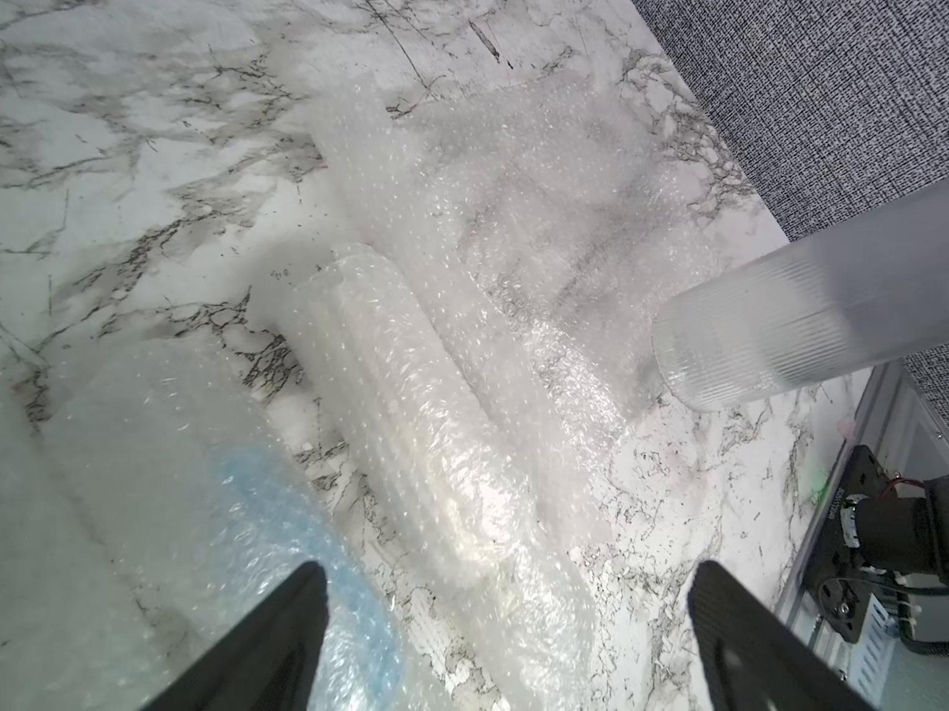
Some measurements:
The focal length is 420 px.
end effector lateral offset to the bubble wrap at pixel <166, 452>:
Left 139 millimeters
the bubble wrap at pixel <166, 452> z distance from camera:
173 millimeters
